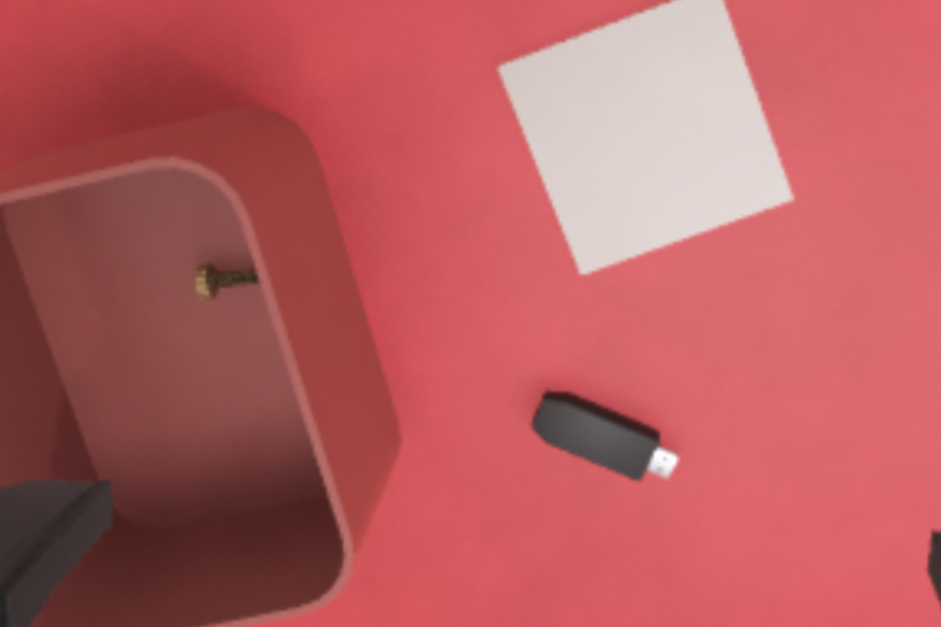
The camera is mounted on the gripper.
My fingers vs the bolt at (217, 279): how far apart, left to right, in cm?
It comes to 10.5 centimeters to the left.

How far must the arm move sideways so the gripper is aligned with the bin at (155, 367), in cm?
Around 12.6 centimeters to the left.

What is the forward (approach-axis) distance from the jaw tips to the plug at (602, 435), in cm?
Close to 21.6 centimeters.

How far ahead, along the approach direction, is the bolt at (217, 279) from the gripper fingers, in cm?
About 21.3 centimeters.

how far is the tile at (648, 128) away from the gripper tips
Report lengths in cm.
22.3 centimeters in a straight line.

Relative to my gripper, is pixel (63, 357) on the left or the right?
Left for pixel (63, 357).

